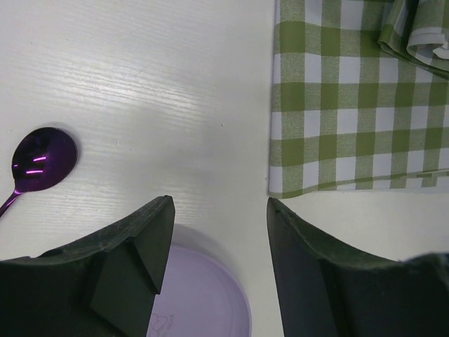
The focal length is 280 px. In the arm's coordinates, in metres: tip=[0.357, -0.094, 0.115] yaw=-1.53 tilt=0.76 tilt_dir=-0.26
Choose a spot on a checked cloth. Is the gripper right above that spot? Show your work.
Checked cloth: pixel (360, 115)
Going straight down, the gripper lands at: (188, 170)
Offset right in the image ~ 0.178 m
Offset up in the image ~ 0.051 m
Image right, in the arm's axes = (cos(yaw), sin(yaw)) = (cos(-1.53), sin(-1.53)) = (0.041, -0.999)
Image up, in the arm's axes = (-sin(yaw), cos(yaw)) = (0.999, 0.041)
Move = offset right * image right + offset up * image up = 0.178 * (0.041, -0.999) + 0.051 * (0.999, 0.041) = (0.058, -0.176) m
New position = tip + move = (0.357, -0.094) + (0.058, -0.176) = (0.415, -0.270) m
Distance to move = sqrt(0.058**2 + (-0.176)**2) = 0.185 m
Lined up (within 0.02 m)? 0.185 >= 0.02, so no
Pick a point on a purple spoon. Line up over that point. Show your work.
Purple spoon: pixel (45, 156)
Going straight down, the gripper lands at: (188, 170)
Offset right in the image ~ -0.107 m
Offset up in the image ~ 0.018 m
Image right, in the arm's axes = (cos(yaw), sin(yaw)) = (cos(-1.53), sin(-1.53)) = (0.041, -0.999)
Image up, in the arm's axes = (-sin(yaw), cos(yaw)) = (0.999, 0.041)
Move = offset right * image right + offset up * image up = -0.107 * (0.041, -0.999) + 0.018 * (0.999, 0.041) = (0.014, 0.108) m
New position = tip + move = (0.357, -0.094) + (0.014, 0.108) = (0.371, 0.014) m
Distance to move = sqrt(0.014**2 + 0.108**2) = 0.109 m
Lined up before moving (within 0.02 m)? 0.109 >= 0.02, so no
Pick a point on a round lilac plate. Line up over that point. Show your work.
Round lilac plate: pixel (201, 302)
Going straight down, the gripper lands at: (188, 170)
Offset right in the image ~ 0.010 m
Offset up in the image ~ -0.136 m
Image right, in the arm's axes = (cos(yaw), sin(yaw)) = (cos(-1.53), sin(-1.53)) = (0.041, -0.999)
Image up, in the arm's axes = (-sin(yaw), cos(yaw)) = (0.999, 0.041)
Move = offset right * image right + offset up * image up = 0.010 * (0.041, -0.999) + (-0.136) * (0.999, 0.041) = (-0.135, -0.016) m
New position = tip + move = (0.357, -0.094) + (-0.135, -0.016) = (0.222, -0.110) m
Distance to move = sqrt((-0.135)**2 + (-0.016)**2) = 0.136 m
Lined up before moving (within 0.02 m)? 0.136 >= 0.02, so no
